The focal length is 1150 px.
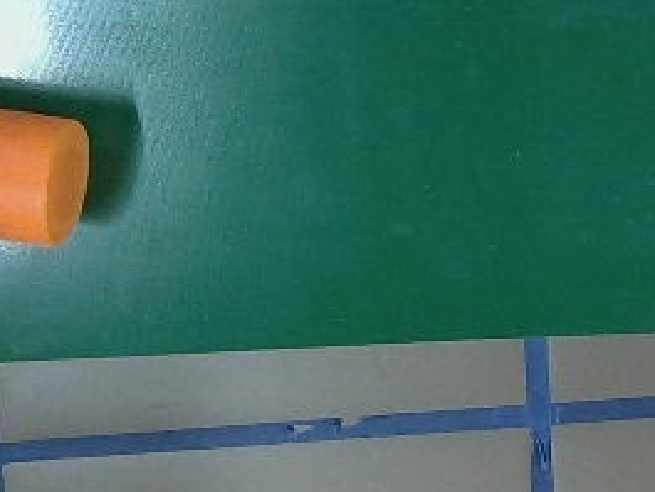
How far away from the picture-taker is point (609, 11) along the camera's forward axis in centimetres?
39.6

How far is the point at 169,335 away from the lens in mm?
445

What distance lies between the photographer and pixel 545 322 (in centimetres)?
42.4

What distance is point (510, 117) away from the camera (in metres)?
0.409

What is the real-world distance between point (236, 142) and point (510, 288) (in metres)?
0.114

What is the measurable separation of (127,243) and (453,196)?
122 millimetres

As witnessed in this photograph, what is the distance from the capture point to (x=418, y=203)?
1.380ft

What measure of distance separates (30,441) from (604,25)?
31.6 centimetres

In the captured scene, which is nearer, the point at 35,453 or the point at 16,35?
the point at 16,35

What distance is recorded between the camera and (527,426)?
1.677 feet

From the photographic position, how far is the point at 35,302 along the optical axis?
1.475ft

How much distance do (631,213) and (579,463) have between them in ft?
0.488

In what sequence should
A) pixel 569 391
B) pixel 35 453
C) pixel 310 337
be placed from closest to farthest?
pixel 310 337 → pixel 569 391 → pixel 35 453

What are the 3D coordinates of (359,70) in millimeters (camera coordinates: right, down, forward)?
(11, -63, 412)

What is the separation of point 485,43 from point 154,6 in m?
0.120

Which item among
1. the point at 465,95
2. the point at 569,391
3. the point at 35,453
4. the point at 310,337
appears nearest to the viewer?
the point at 465,95

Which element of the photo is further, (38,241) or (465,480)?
(465,480)

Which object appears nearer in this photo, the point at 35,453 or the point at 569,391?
the point at 569,391

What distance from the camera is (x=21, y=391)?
53.6 cm

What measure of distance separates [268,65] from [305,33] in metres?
0.018

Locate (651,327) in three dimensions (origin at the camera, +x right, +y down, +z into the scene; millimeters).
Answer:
(120, 31, 419)

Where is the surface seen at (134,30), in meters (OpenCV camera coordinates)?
(-0.069, -0.078, 0.421)

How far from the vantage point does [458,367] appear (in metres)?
0.508
